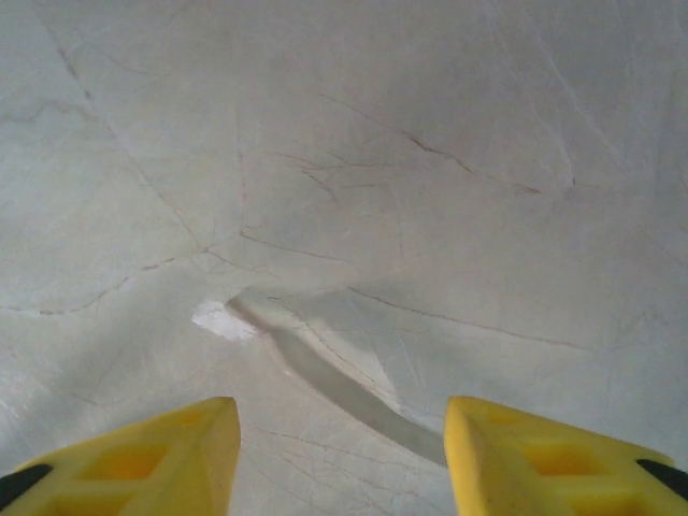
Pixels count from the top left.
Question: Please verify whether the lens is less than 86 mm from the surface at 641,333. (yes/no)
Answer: No

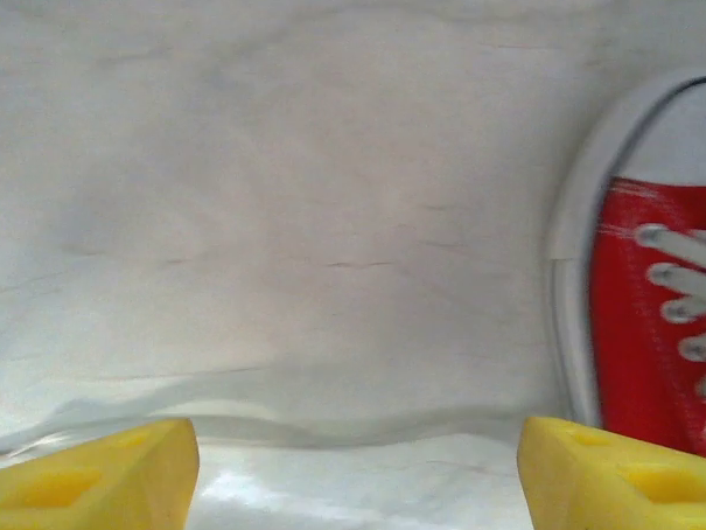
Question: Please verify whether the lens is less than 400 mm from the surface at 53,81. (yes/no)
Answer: Yes

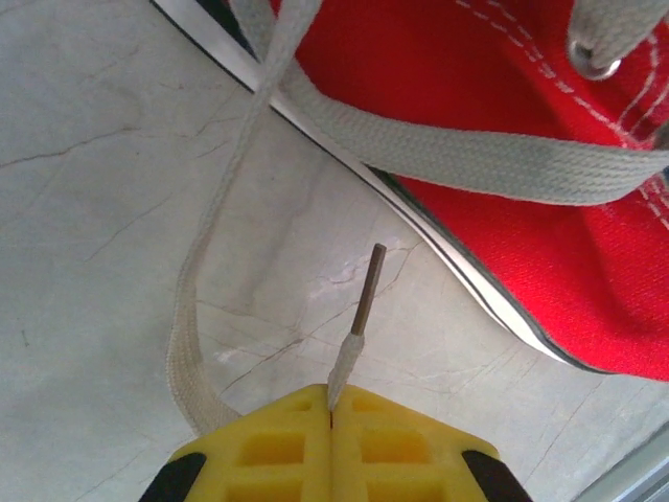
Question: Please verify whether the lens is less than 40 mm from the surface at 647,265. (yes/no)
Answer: No

